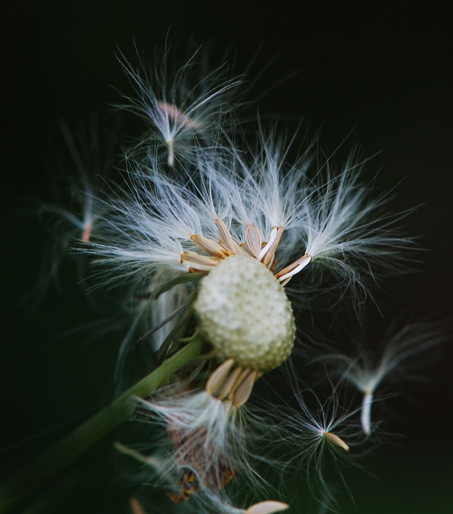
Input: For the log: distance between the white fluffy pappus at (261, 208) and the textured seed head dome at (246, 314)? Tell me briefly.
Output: Looks like 0.013 m.
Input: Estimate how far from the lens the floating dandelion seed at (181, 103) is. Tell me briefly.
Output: I'd say 0.064 m.
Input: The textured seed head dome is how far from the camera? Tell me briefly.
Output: 0.049 m from the camera.
